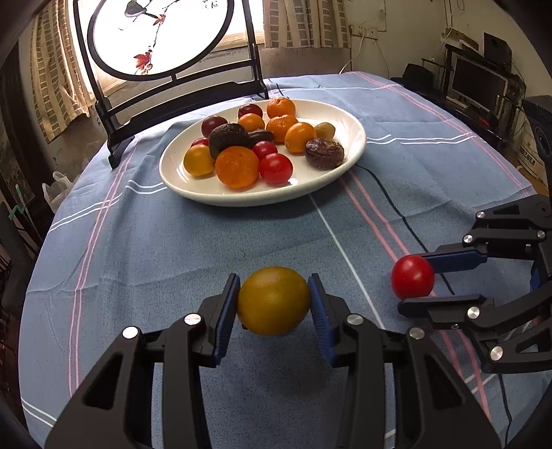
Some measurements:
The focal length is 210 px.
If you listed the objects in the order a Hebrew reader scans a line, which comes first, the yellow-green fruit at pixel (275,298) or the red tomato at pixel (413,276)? the red tomato
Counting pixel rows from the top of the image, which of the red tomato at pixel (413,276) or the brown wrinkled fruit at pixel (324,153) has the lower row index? the brown wrinkled fruit
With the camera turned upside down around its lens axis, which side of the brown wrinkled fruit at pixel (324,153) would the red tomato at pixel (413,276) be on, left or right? left
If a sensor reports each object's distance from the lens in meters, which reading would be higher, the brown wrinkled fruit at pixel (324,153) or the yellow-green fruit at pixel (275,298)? the brown wrinkled fruit
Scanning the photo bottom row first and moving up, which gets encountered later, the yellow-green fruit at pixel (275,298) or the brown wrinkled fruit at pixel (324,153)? the brown wrinkled fruit
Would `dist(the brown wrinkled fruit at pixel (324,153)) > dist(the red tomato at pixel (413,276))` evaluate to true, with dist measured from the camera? yes
